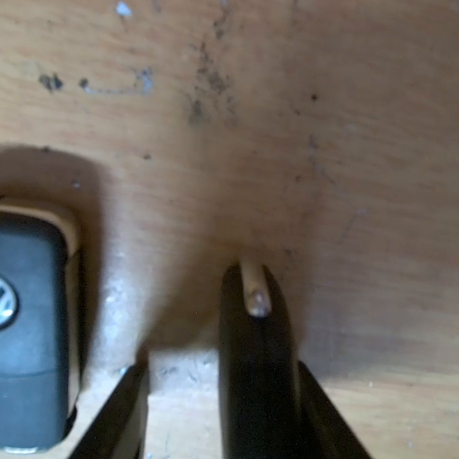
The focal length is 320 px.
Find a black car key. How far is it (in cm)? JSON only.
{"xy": [0, 255], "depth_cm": 6.7}
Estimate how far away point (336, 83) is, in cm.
7.4
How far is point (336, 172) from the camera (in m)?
0.08
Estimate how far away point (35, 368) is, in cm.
7.5
